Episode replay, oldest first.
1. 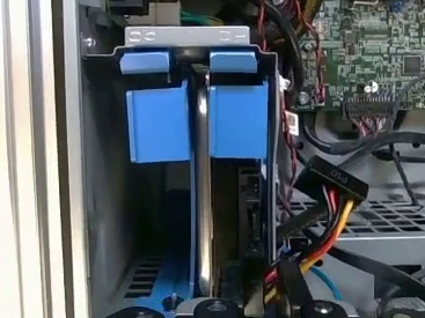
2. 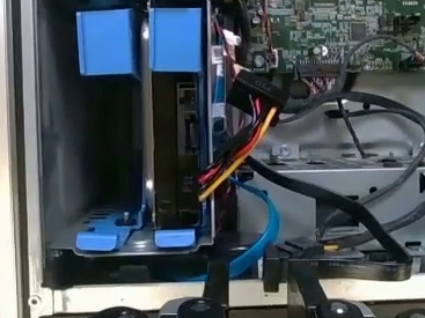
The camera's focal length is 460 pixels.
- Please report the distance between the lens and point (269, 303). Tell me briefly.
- Close to 18.2 centimetres.
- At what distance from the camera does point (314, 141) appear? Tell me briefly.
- Point (314, 141) sits about 34.0 centimetres away.
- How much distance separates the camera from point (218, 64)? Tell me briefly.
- Point (218, 64) sits about 26.6 centimetres away.
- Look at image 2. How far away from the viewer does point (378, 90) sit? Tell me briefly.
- About 33.7 centimetres from the camera.
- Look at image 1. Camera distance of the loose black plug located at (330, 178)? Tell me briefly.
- Somewhere near 16.3 centimetres.
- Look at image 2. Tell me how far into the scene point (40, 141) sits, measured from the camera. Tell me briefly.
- Looks like 18.5 centimetres.
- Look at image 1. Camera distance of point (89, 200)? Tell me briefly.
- Approximately 17.0 centimetres.
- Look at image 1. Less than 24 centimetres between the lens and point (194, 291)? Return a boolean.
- true
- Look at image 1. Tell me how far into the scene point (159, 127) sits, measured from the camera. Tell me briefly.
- 16.5 centimetres or so.
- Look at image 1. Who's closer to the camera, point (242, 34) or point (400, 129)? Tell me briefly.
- Point (242, 34) is the nearer one.
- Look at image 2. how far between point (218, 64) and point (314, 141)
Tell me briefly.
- roughly 11.2 centimetres
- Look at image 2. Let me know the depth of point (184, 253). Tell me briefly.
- The depth is 19.6 centimetres.
